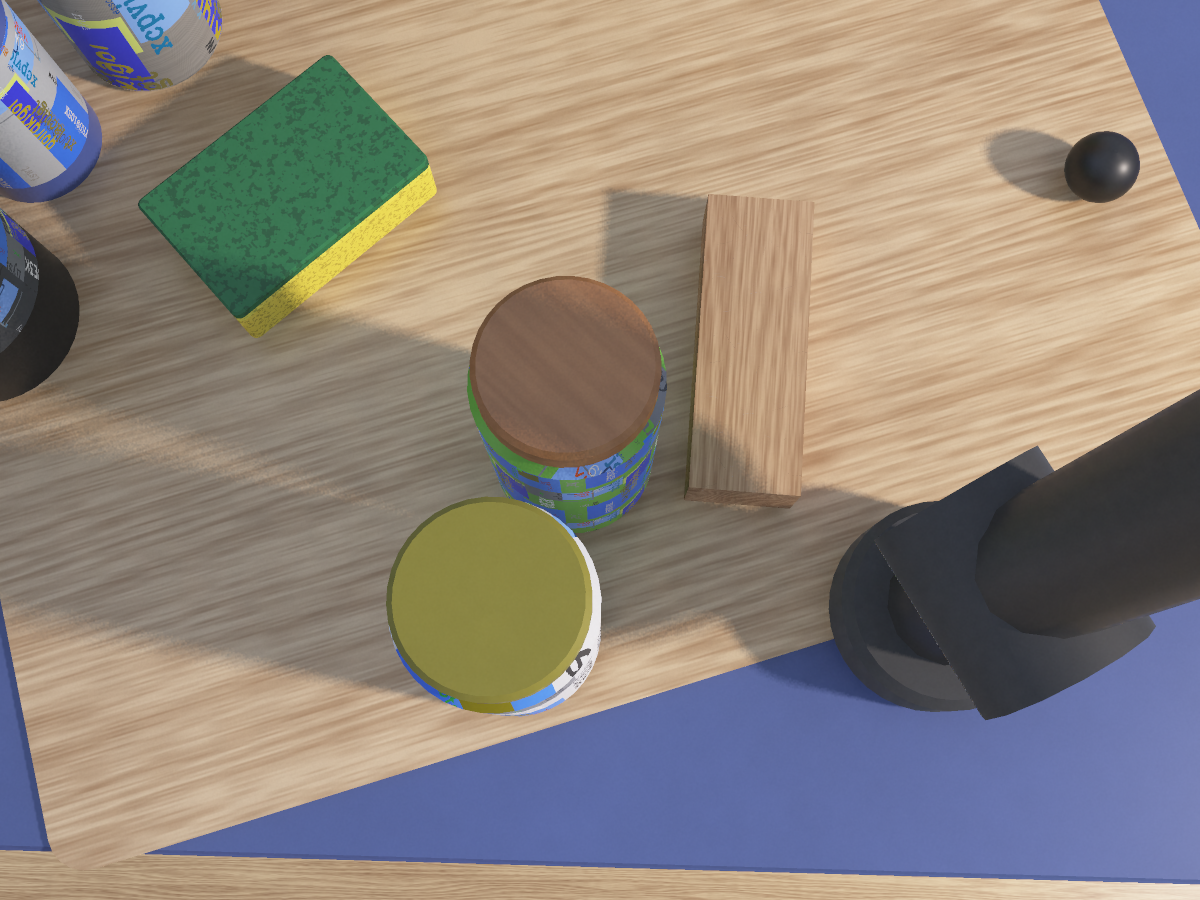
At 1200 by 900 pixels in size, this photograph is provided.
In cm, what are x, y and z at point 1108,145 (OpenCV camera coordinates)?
(21.3, -12.8, 51.8)

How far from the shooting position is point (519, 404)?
1.253ft

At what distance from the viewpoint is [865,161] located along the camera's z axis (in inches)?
21.61

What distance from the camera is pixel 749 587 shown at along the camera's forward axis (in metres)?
0.507

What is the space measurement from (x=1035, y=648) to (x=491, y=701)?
0.537 feet

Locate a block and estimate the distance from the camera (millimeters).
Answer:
[750, 352], 499 millimeters

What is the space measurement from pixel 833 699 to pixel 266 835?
0.233 metres

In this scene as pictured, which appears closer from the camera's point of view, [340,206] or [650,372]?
[650,372]

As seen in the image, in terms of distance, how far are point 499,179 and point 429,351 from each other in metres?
0.084

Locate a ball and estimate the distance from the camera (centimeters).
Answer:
(1102, 167), 51.8 centimeters

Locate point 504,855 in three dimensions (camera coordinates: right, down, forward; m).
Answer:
(-0.038, 0.160, 0.487)

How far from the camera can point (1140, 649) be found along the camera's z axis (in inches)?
19.86

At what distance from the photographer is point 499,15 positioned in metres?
0.564

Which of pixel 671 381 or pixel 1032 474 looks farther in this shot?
pixel 671 381

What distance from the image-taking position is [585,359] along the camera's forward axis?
0.385 m

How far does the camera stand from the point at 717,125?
21.76 inches

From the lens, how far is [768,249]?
0.509 metres

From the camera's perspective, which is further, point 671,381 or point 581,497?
point 671,381

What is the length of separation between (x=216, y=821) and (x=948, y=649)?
11.44 inches
